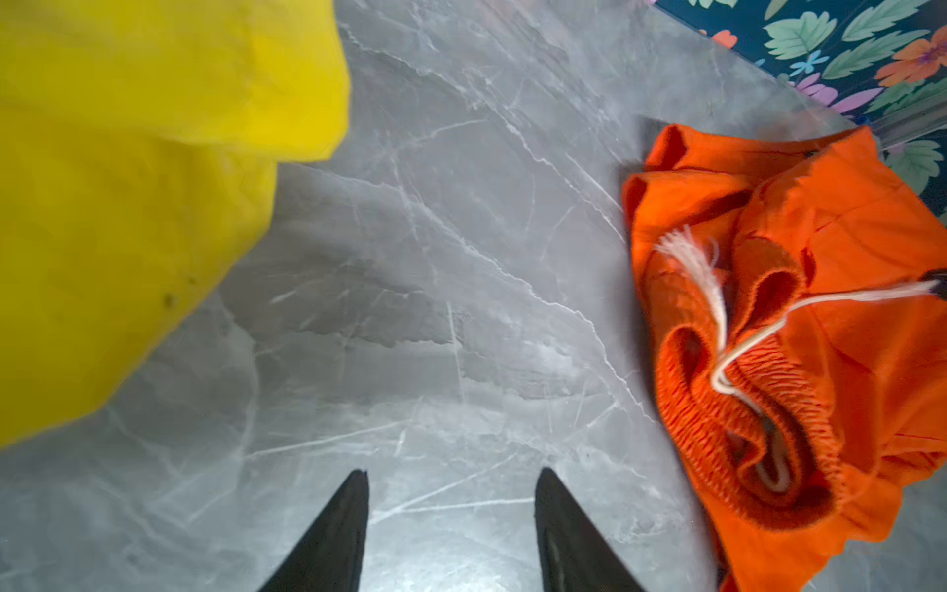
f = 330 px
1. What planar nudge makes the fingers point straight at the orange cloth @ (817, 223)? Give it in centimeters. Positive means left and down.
[-27.7, -2.5]
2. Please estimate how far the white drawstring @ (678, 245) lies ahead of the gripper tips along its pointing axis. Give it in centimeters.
15.5
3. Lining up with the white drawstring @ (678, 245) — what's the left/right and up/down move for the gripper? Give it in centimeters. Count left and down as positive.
[-15.8, -1.7]
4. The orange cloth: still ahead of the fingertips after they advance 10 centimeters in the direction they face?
Yes
